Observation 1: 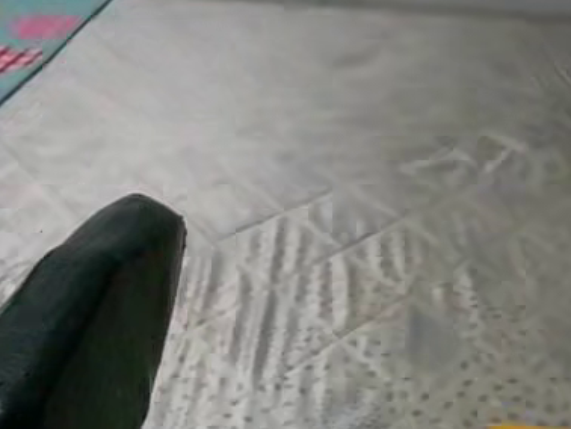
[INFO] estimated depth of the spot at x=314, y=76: 42.9 in
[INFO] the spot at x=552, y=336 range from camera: 23.9 in
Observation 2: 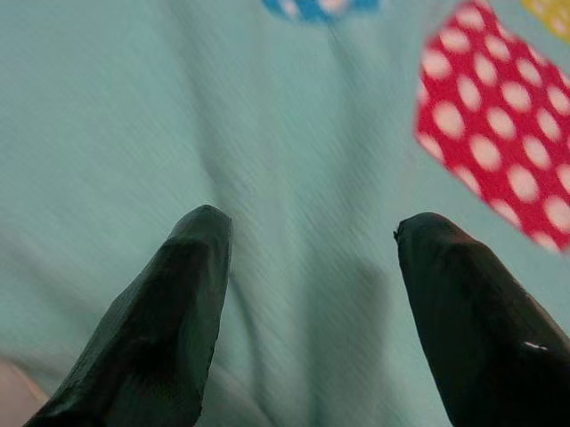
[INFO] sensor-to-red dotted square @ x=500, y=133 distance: 8.3 in
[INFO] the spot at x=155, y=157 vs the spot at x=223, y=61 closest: the spot at x=155, y=157
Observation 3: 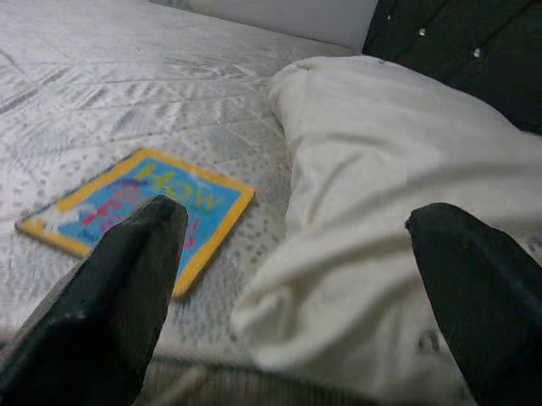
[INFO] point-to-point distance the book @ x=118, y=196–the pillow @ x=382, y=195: 11.1 in
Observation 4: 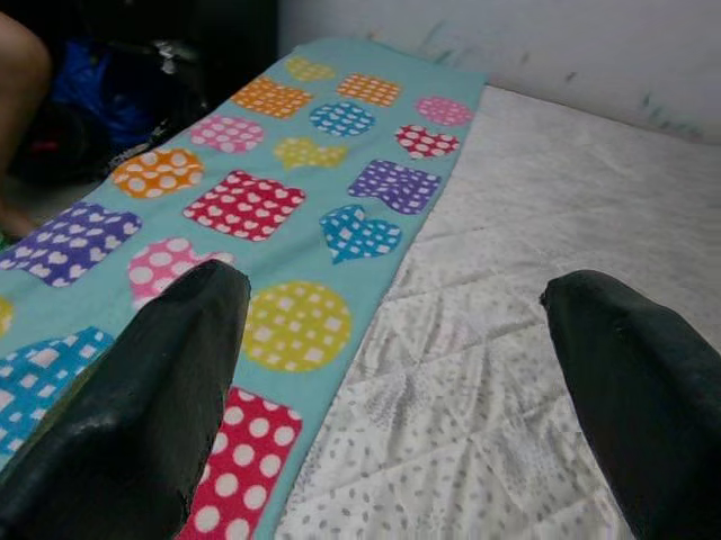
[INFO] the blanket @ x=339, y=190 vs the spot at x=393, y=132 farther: the spot at x=393, y=132
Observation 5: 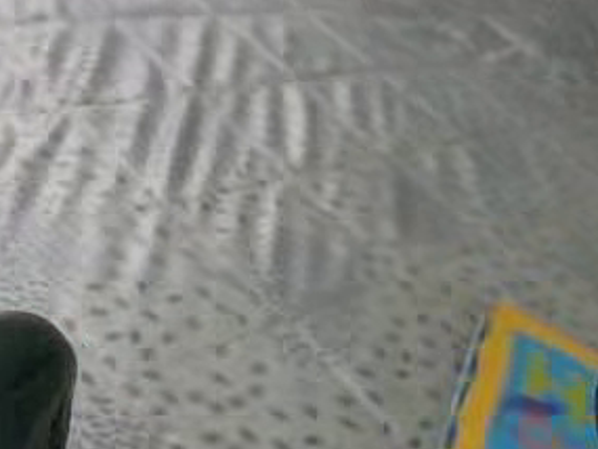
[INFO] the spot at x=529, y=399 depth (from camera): 18.0 in
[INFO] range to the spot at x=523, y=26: 39.0 in
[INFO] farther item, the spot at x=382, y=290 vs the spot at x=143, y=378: the spot at x=382, y=290
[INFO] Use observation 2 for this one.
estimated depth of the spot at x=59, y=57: 5.3 in
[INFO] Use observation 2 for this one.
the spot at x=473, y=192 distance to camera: 7.3 in
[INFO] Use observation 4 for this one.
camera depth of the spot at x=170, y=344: 2.6 in
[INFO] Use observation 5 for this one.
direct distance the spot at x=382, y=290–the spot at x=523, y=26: 23.3 in
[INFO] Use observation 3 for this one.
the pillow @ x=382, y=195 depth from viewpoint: 10.5 in
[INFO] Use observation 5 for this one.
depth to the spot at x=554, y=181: 27.7 in
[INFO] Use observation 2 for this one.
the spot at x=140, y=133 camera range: 5.0 in
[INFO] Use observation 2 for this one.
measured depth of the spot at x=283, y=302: 4.3 in
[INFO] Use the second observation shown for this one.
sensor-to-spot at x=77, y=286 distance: 4.3 in
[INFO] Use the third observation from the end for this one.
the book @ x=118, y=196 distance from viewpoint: 15.2 in
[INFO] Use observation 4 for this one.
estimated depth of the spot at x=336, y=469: 17.4 in
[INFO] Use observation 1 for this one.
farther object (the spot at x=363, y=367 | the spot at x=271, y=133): the spot at x=271, y=133
